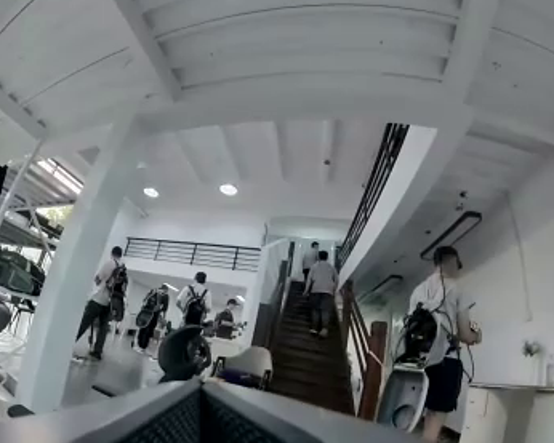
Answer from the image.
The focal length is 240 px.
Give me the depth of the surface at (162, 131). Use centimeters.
about 188.5 cm
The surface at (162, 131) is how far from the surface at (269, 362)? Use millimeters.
about 2246 mm
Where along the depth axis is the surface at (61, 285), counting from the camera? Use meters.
about 1.016 m
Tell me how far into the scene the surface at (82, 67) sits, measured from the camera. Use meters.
about 1.488 m
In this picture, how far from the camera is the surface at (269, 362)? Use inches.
about 76.2 in
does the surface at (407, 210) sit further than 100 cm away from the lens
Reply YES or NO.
YES
